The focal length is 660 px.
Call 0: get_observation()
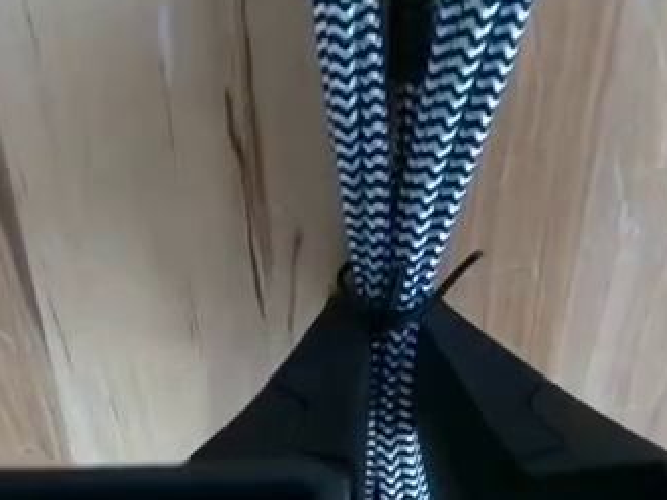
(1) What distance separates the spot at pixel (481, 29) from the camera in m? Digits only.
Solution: 0.074
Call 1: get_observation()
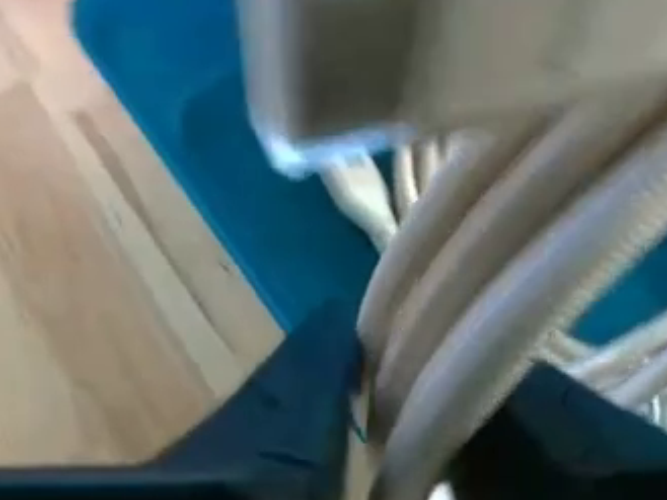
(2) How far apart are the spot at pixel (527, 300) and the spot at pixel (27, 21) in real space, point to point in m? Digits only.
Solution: 0.223
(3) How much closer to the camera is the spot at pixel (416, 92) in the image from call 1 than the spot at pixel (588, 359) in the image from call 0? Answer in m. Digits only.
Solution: 0.056
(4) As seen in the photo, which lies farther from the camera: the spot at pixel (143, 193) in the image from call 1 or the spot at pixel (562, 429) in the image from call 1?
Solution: spot at pixel (143, 193) in the image from call 1
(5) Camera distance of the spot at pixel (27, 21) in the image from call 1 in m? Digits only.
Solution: 0.228
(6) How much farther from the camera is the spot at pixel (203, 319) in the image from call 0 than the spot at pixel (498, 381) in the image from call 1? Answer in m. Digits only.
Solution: 0.033
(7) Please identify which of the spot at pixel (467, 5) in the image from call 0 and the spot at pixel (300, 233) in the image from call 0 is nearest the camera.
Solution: spot at pixel (467, 5) in the image from call 0
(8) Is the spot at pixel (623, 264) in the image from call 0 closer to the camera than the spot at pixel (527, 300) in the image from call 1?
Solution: no
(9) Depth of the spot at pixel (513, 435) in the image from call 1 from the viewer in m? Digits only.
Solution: 0.067
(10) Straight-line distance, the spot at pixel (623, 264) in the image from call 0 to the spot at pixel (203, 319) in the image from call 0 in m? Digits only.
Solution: 0.066
